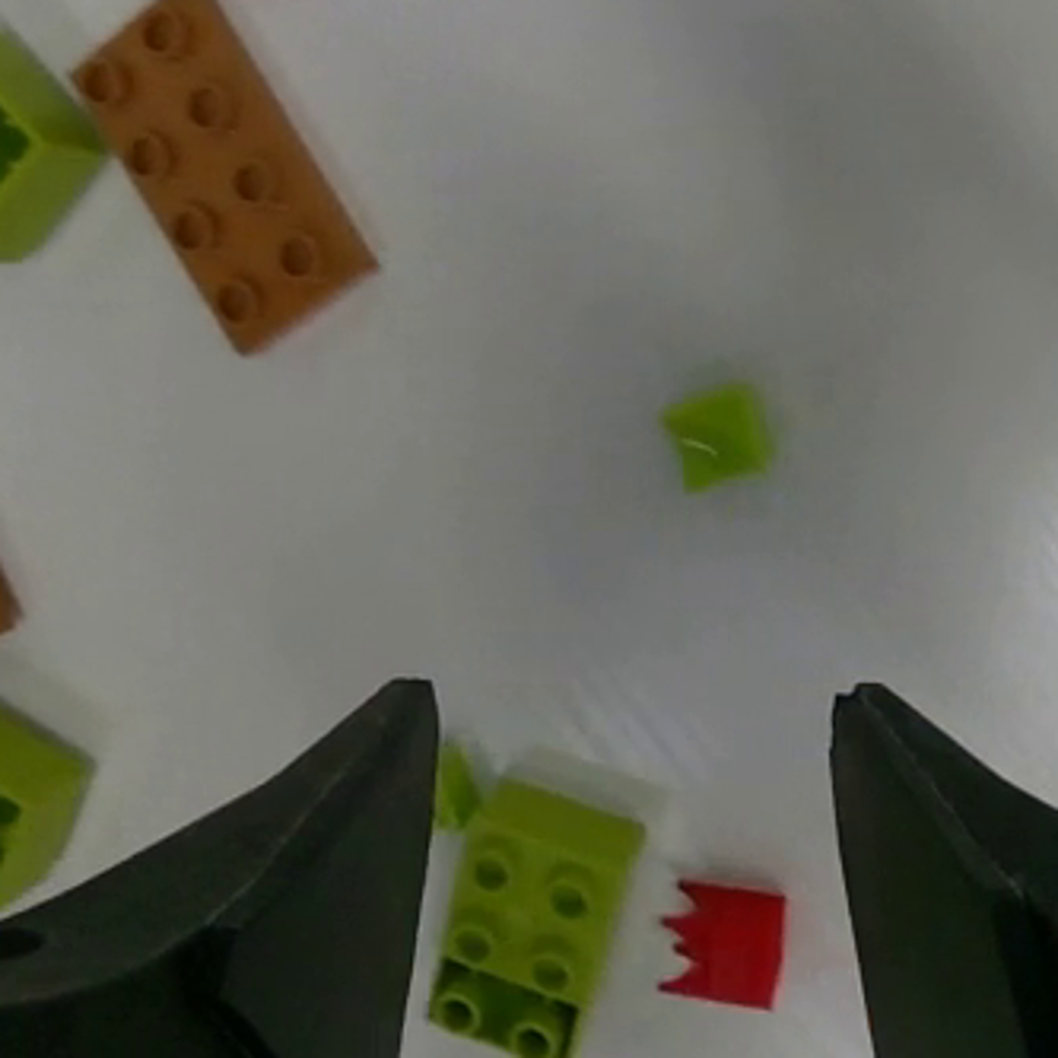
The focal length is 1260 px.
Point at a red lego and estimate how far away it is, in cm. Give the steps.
Position in the image: (735, 926)
Edge pixels: (714, 999), (731, 889)
Apparent size = √((731 - 714)² + (999 - 889)²) = 111 px
Physical size ≈ 2.0 cm
Distance from the camera = focal length · physical size / apparent size = 1260 · 2.0 / 111 = 22.7 cm
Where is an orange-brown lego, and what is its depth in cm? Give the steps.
Position in the image: (176, 93)
Edge pixels: (130, 20), (310, 312)
Apparent size = √((310 - 130)² + (312 - 20)²) = 343 px
Physical size ≈ 6.3 cm
Distance from the camera = focal length · physical size / apparent size = 1260 · 6.3 / 343 = 23.1 cm
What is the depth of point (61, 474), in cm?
26.4
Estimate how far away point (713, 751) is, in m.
0.243
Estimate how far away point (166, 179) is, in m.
0.235
